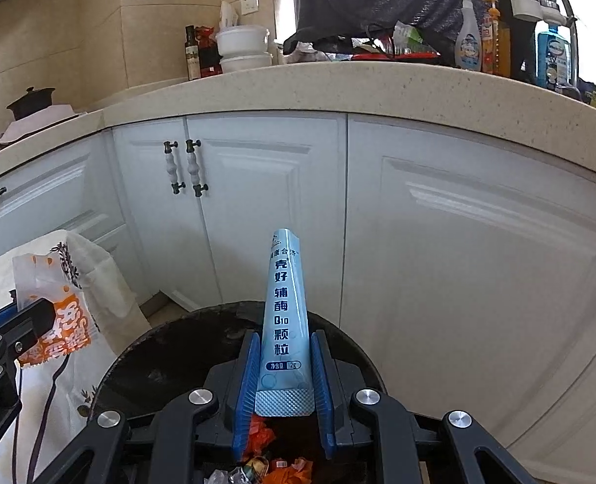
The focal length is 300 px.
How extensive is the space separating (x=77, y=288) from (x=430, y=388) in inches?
24.01

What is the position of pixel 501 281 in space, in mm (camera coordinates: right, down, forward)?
(255, 44, 314)

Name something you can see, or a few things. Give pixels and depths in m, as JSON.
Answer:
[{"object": "bin", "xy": [167, 346], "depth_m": 0.297}, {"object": "wrapper", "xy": [55, 312], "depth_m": 0.122}, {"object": "light blue sachet", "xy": [287, 312], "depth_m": 0.123}]

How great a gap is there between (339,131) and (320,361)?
0.329 meters

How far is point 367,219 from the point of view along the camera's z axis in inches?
15.89

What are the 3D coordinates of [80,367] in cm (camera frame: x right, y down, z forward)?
(-23.5, 13.2, 24.4)

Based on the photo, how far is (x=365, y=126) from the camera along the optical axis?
13.41 inches

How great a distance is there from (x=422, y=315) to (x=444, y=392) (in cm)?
17.4

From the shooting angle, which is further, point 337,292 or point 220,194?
point 220,194

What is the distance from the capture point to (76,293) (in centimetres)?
13.8

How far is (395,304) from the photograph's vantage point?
43.6cm

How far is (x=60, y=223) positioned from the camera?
67.3 cm

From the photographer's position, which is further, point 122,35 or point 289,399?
point 122,35

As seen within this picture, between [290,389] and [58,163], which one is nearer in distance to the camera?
[290,389]

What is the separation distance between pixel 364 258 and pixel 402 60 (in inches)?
17.01

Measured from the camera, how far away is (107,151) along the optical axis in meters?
0.740

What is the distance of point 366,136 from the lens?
34.7cm

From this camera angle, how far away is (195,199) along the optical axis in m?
0.615
